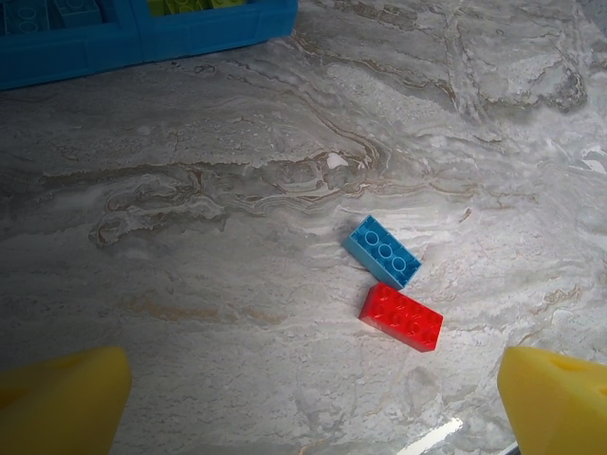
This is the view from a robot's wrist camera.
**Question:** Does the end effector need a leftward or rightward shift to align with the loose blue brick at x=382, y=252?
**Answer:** right

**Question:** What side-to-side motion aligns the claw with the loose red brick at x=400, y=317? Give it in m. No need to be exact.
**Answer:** right 0.07

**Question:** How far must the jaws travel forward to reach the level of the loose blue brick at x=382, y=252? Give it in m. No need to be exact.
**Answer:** 0.22

